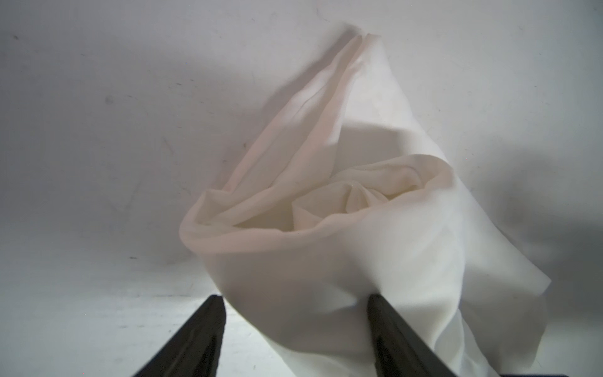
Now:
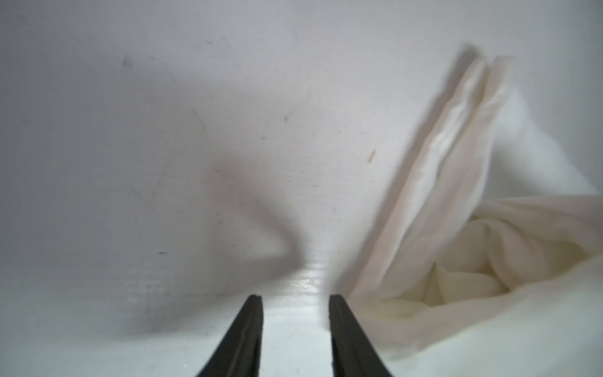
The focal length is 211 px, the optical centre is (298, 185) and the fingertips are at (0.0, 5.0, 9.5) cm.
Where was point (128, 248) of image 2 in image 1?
[102, 253]
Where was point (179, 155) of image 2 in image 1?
[150, 175]
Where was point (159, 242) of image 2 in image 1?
[129, 248]
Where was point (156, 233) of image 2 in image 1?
[128, 241]
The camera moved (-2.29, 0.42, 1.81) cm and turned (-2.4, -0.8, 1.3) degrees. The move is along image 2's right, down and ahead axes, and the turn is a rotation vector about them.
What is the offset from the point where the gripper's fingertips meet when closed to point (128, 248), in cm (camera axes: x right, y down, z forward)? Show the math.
In image 1: (102, 253)
Lens distortion: small
Without the rotation = (102, 253) rotated by (2.4, 0.8, -1.3) degrees = (111, 247)
Shift in x = 111 - 128 = -17 px
Pixels from centre = 111 - 298 = -187 px
Depth = (focal length * move right - pixels from centre * move ahead) / shift = (211 * (-2.29) - (-187) * 1.81) / (-17) = (-483.19 - (-338.47)) / (-17) = -144.72 / (-17) = 8.5 cm
Right of the camera = (x - centre x) * depth / focal length = (128 - 298) * 8.5 / 211 = -6.8 cm
Down from the camera = (y - centre y) * depth / focal length = (248 - 185) * 8.5 / 211 = 2.5 cm
From the fingertips = (right, down, depth) - fingertips = (-6.8, 2.5, 8.5) - (0.0, 5.0, 9.5) = (-6.8, -2.5, -1.0) cm
Would closing now pinch that exact spot? no
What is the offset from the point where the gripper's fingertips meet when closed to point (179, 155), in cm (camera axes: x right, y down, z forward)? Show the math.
In image 1: (150, 175)
Lens distortion: small
Without the rotation = (150, 175) rotated by (2.4, 0.8, -1.3) degrees = (154, 170)
Shift in x = 154 - 179 = -25 px
Pixels from centre = 154 - 298 = -144 px
Depth = (focal length * move right - pixels from centre * move ahead) / shift = (211 * (-2.29) - (-144) * 1.81) / (-25) = (-483.19 - (-260.64)) / (-25) = -222.55 / (-25) = 8.9 cm
Right of the camera = (x - centre x) * depth / focal length = (179 - 298) * 8.9 / 211 = -5.0 cm
Down from the camera = (y - centre y) * depth / focal length = (155 - 185) * 8.9 / 211 = -1.3 cm
From the fingertips = (right, down, depth) - fingertips = (-5.0, -1.3, 8.9) - (0.0, 5.0, 9.5) = (-5.0, -6.3, -0.6) cm
Would closing now pinch that exact spot? no
